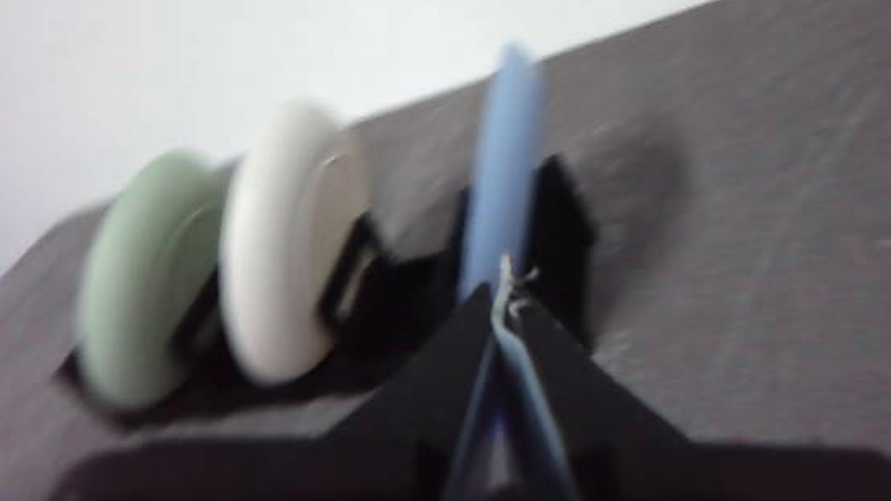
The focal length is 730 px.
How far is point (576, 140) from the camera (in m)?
0.659
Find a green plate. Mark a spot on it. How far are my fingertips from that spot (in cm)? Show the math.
Where the fingertips would meet: at (502, 300), depth ≈ 13.4 cm
Green plate: at (142, 278), depth ≈ 48.9 cm
Ahead = object depth - fingertip depth = 48.9 - 13.4 = 35.5 cm
Right of the fingertips ≈ -24.0 cm
Down from the fingertips ≈ 5.3 cm
Distance = sqrt(ahead^2 + right^2 + down^2) = sqrt(35.5^2 + (-24.0)^2 + 5.3^2) = 43.2 cm
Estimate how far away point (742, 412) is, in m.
0.381
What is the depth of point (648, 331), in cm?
45.0
